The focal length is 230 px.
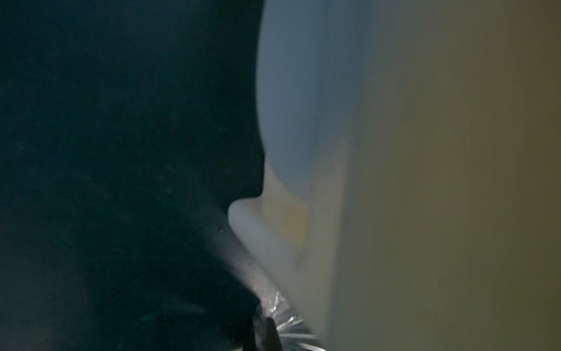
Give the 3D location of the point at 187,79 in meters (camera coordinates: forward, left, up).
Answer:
(0.068, 0.029, 0.027)

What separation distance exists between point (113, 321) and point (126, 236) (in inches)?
1.11

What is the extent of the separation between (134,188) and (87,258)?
2.4 cm

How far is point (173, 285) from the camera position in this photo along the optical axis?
7.6 centimetres

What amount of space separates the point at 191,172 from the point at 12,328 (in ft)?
0.211

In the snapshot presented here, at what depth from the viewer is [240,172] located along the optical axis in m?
0.081

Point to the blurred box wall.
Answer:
[449, 185]

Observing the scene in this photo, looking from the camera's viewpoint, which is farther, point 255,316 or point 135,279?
point 255,316

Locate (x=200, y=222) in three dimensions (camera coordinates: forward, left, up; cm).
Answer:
(7.7, 2.8, -1.6)

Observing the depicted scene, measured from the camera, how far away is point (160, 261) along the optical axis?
2.85 inches

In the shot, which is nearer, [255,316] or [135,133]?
[135,133]

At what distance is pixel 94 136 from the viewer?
2.32 inches

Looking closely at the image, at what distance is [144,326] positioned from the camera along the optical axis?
0.240 ft

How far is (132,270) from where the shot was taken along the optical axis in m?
0.069

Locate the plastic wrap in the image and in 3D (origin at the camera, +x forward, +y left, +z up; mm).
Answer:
[292,328], at (95, -5, -62)

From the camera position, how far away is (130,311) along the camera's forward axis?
2.77 inches

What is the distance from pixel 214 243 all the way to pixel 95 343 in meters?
0.048

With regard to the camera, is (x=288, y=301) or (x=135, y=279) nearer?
(x=135, y=279)

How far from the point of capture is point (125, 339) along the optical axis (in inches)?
2.79
